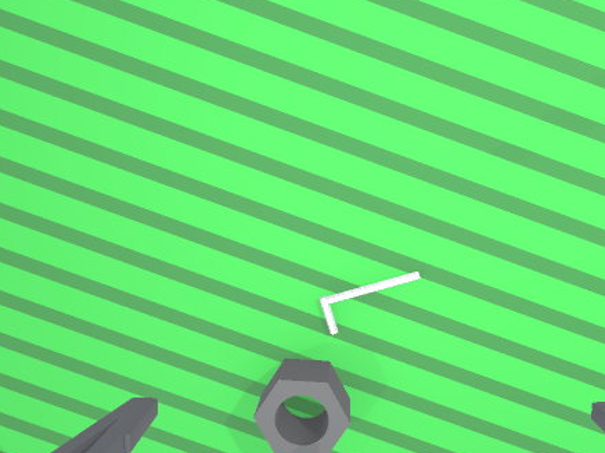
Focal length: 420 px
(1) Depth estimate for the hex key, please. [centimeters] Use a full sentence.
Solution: The hex key appears at a camera distance of 20.1 centimetres.
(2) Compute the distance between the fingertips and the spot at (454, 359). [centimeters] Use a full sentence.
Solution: The straight-line distance between the gripper tips and the spot at (454, 359) is 12.2 centimetres.
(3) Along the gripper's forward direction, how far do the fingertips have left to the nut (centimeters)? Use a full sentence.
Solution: Projected onto the approach axis, the distance from the fingertips to the nut comes to 9.9 centimetres.
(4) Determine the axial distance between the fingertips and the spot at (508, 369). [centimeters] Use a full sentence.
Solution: In the gripper's forward direction, the gap from the tips to the spot at (508, 369) measures 10.4 centimetres.
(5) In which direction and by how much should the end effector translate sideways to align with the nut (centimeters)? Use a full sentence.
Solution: Compared with the fingertips, the nut sits off to the side by 2.5 centimetres to the left.
